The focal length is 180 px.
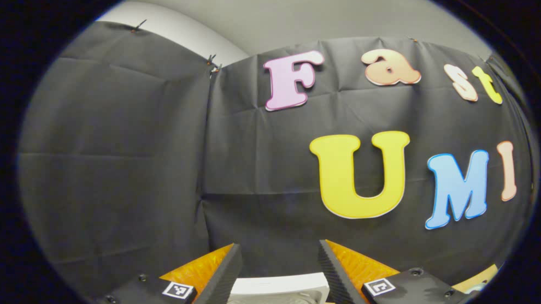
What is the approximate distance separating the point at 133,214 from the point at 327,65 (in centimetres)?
115.5

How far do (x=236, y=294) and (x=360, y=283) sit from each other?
10.73 inches

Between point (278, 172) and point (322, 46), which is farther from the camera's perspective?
point (322, 46)

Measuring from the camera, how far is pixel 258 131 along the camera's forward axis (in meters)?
0.798

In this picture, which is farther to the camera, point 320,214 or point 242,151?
point 242,151

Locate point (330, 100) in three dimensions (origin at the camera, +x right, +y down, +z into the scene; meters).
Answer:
(0.256, -0.259, 0.692)

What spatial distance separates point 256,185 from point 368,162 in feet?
1.514

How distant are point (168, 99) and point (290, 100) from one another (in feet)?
2.021

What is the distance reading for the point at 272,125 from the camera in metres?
0.775

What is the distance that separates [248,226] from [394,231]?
1.988 ft

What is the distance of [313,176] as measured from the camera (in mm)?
635

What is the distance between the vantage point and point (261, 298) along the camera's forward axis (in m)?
0.214

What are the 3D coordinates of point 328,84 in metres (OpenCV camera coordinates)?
(0.262, -0.358, 0.720)

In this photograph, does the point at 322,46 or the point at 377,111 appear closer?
the point at 377,111

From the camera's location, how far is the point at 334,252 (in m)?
0.107

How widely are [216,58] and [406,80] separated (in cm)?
129.4

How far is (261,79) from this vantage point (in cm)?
88.3

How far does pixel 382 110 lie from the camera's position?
57.6 cm

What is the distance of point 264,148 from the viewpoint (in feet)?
2.495

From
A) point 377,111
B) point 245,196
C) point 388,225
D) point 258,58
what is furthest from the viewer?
point 258,58

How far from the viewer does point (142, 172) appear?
22.84 inches

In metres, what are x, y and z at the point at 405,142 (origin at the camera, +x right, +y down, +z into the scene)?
(0.489, -0.053, 0.499)

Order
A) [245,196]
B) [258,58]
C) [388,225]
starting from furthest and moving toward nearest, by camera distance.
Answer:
[258,58], [245,196], [388,225]
